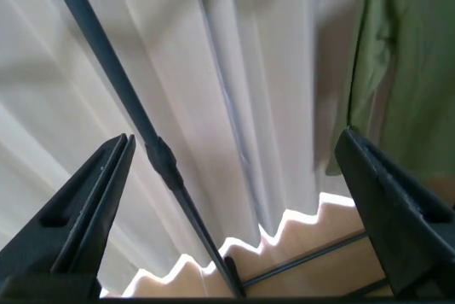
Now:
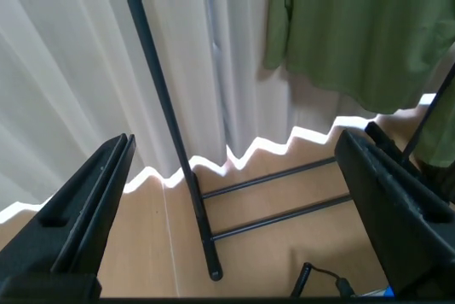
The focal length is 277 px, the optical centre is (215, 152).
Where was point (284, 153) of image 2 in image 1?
[315, 221]
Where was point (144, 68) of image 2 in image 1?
hidden
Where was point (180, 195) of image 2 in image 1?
[218, 284]
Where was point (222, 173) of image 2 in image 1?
[258, 252]
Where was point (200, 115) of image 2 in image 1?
[233, 212]
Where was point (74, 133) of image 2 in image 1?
[116, 250]
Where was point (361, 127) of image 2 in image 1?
hidden
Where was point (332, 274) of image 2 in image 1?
out of view
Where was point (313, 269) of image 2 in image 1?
out of view
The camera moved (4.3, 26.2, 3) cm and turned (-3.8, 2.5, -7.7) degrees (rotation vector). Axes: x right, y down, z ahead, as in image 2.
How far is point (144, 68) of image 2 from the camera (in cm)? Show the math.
Same point in image 1: hidden, so can't triangulate
Depth ≈ 69.8 cm
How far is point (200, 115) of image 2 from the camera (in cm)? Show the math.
Same point in image 1: (233, 212)
Lens distortion: small
Without the rotation = (233, 212) rotated by (3.8, -2.5, 7.7) degrees = (214, 194)
Parallax in y = 194 − 115 = 79 px
Pixels from centre = 194 − 152 = 42 px
Depth = (focal length × move down − pixels from centre × move ahead) ÷ parallax = (277 × 26.2 − 42 × 3) ÷ 79 = (7257.4 − 126) ÷ 79 = 7131.4 ÷ 79 = 90.3 cm
